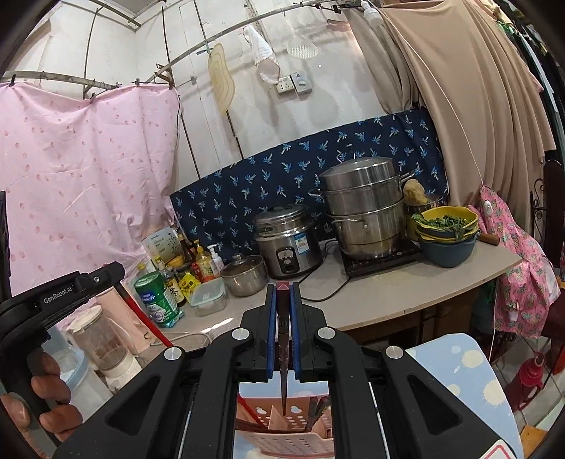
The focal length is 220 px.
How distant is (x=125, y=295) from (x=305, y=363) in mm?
185

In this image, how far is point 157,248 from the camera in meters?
0.969

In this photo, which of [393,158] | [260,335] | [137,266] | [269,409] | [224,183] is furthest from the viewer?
[224,183]

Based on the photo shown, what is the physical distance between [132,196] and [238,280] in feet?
2.120

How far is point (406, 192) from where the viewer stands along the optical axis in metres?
0.723

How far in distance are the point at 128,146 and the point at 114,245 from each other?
476 millimetres

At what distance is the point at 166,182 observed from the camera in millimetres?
1057

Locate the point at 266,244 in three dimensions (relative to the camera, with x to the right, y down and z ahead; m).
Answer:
(-0.068, 0.028, 0.835)

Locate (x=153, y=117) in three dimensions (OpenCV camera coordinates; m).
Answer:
(-0.700, -0.643, 0.888)

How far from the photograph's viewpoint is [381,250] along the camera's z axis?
67.7cm

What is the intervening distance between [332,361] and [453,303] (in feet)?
2.645

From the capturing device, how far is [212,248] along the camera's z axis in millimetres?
1110

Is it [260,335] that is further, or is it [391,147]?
[391,147]

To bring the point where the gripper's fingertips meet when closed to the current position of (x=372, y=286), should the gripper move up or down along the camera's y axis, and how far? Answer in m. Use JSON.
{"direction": "down", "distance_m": 0.117}

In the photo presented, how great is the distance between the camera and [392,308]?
50.5cm

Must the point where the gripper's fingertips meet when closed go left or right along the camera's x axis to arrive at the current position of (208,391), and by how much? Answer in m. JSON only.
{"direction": "left", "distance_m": 0.021}

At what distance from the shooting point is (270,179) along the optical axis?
1.010 m

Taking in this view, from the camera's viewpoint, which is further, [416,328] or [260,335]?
[416,328]

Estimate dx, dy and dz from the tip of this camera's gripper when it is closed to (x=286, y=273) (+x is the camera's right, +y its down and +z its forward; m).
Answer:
(0.009, 0.101, 0.704)

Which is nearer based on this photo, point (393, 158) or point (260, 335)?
point (260, 335)

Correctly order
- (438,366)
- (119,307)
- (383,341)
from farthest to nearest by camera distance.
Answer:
1. (383,341)
2. (119,307)
3. (438,366)

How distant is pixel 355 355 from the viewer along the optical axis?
0.201 feet

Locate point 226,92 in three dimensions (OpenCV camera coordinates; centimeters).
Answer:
(-24.3, -61.8, 76.4)

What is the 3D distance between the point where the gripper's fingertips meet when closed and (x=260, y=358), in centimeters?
6.4

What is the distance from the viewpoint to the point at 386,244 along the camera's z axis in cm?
66.8

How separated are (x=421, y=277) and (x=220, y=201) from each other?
3.167 feet

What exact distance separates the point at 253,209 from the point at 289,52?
791 mm
